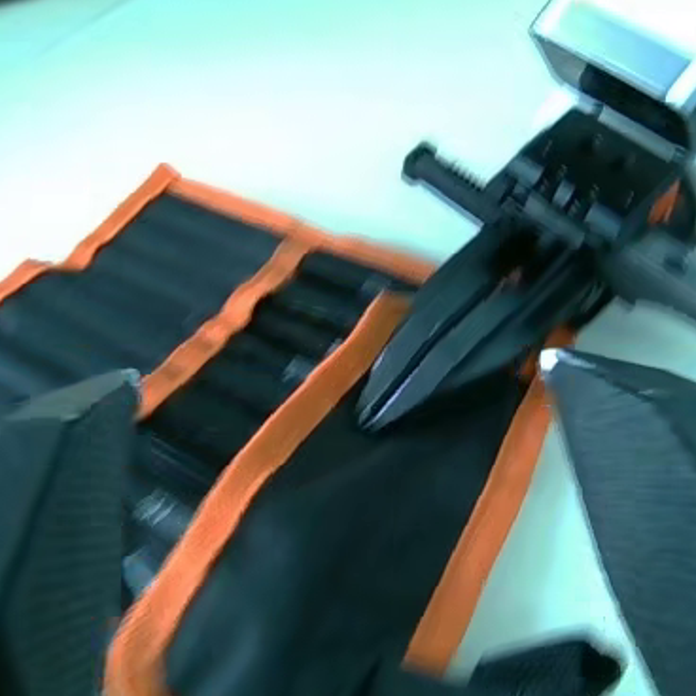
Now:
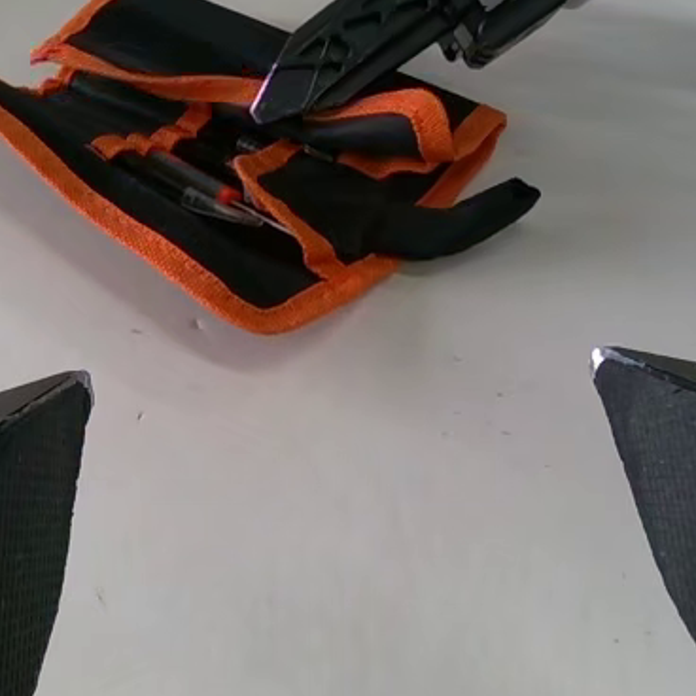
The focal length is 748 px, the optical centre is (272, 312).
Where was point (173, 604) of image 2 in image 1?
out of view
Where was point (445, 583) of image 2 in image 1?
out of view
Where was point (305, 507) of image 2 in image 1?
out of view
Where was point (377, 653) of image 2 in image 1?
out of view
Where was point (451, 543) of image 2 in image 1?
out of view
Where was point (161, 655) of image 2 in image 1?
out of view
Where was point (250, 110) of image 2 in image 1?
moved
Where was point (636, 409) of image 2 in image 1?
on the gripper
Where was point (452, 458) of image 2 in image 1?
out of view
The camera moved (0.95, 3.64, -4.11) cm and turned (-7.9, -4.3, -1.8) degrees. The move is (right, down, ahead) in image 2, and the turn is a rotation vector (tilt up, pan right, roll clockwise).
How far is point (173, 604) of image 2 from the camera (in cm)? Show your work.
Match in image 1: out of view, so can't triangulate
Estimated depth: about 14.4 cm
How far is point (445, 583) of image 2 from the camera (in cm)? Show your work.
Match in image 1: out of view, so can't triangulate
Estimated depth: about 15.1 cm
